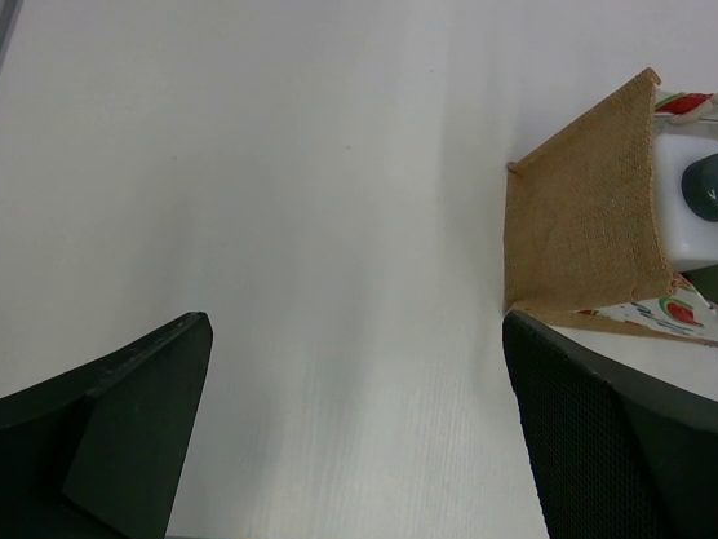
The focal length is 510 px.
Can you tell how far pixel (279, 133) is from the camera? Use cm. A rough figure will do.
40 centimetres.

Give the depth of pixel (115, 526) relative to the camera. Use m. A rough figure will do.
0.09 metres.

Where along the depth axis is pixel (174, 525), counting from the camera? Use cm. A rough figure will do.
33 centimetres.

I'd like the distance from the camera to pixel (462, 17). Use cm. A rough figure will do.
46 centimetres.

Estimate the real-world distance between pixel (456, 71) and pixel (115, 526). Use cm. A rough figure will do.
44 centimetres.

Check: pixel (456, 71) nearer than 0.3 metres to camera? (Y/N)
N.

